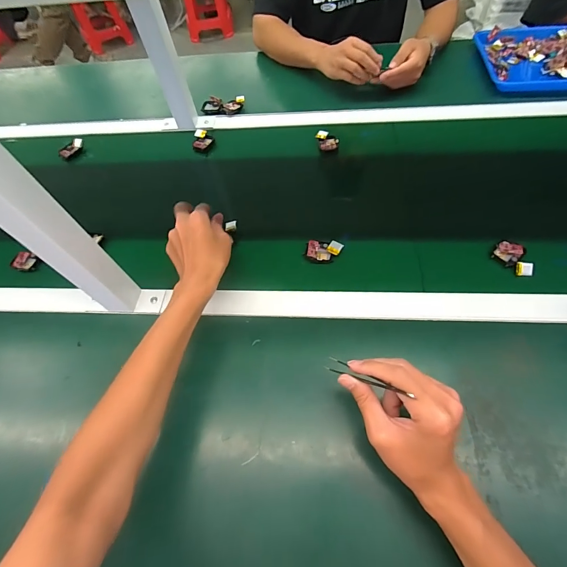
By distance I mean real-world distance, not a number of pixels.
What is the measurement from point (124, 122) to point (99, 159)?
10.3cm

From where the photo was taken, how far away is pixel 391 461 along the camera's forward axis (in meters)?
0.31

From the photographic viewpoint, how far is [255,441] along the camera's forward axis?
39.7 centimetres

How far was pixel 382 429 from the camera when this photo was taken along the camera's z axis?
0.31m

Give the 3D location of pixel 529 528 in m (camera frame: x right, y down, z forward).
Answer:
(0.245, 0.242, 0.337)

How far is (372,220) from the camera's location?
1.47 metres

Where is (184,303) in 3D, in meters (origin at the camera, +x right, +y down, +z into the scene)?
(-0.114, 0.022, 0.381)

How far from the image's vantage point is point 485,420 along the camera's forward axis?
0.38 m

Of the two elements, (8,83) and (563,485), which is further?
(8,83)

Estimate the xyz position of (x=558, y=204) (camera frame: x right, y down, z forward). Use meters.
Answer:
(1.004, -0.289, 1.167)

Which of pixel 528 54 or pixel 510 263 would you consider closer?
pixel 510 263

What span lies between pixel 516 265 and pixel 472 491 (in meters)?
0.31

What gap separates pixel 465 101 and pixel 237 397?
0.79 m

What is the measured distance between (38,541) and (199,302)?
23.0 centimetres

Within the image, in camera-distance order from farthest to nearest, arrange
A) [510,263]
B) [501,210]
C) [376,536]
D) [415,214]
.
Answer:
[415,214] > [501,210] > [510,263] > [376,536]

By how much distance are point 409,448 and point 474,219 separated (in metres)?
1.34

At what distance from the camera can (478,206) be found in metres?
1.33

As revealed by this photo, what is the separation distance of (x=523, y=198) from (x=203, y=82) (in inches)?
47.94

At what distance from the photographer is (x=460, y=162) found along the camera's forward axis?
1.28 metres

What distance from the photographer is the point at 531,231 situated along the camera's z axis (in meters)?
1.25

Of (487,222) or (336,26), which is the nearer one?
(336,26)

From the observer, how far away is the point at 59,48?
1.98m

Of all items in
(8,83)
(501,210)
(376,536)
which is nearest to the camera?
(376,536)
